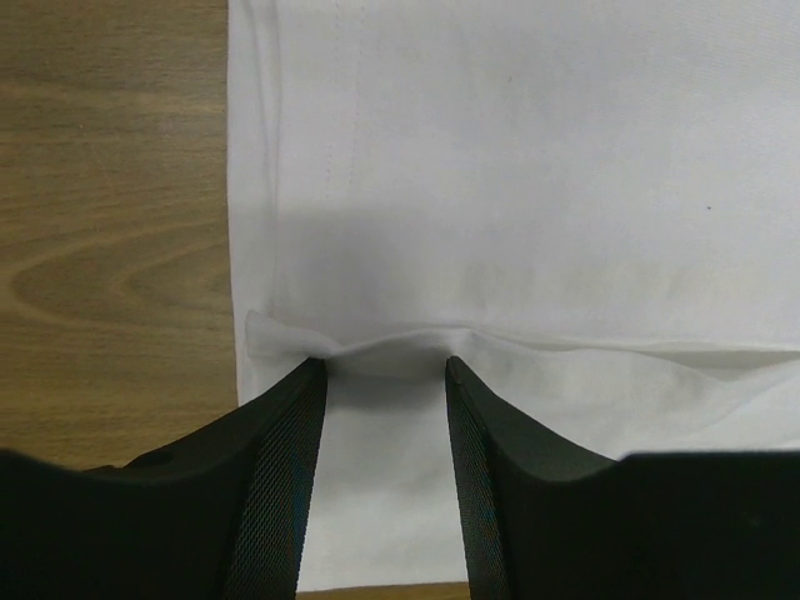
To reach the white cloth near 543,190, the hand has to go right.
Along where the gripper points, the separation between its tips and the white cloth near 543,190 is 1.2 inches.
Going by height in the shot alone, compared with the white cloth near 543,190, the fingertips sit lower.
